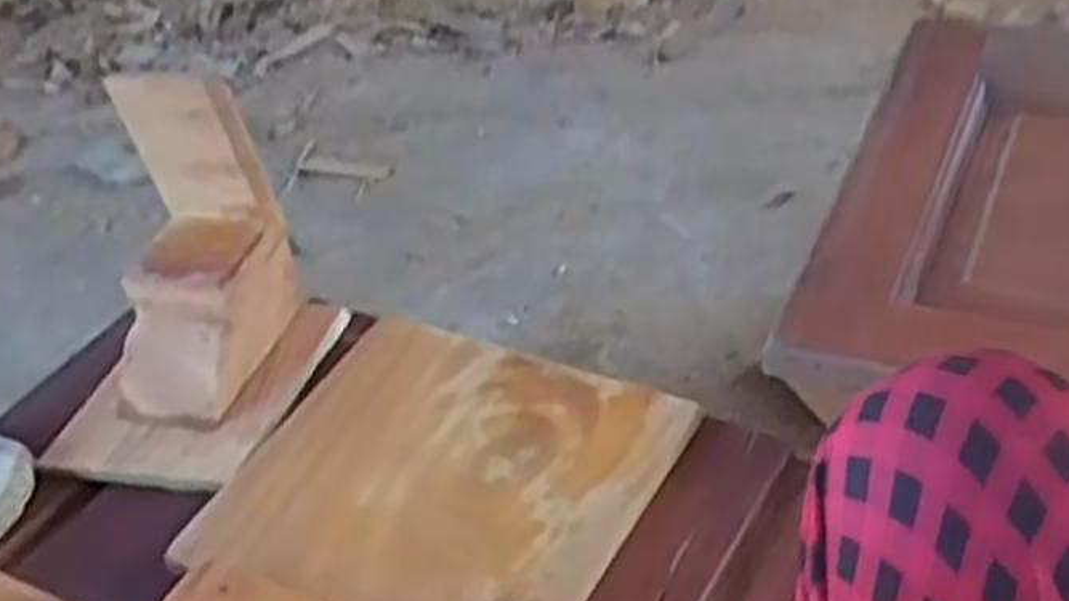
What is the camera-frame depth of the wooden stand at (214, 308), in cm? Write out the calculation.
Opposite edges: (193, 73), (193, 490)
Physical size across the view: about 23.3 cm
Size in the image = 490 - 73 = 417 px
Focal length: about 1250 px
Distance from the camera = focal length * physical size / size in the image = 1250 * 23.3 / 417 = 69.8 cm
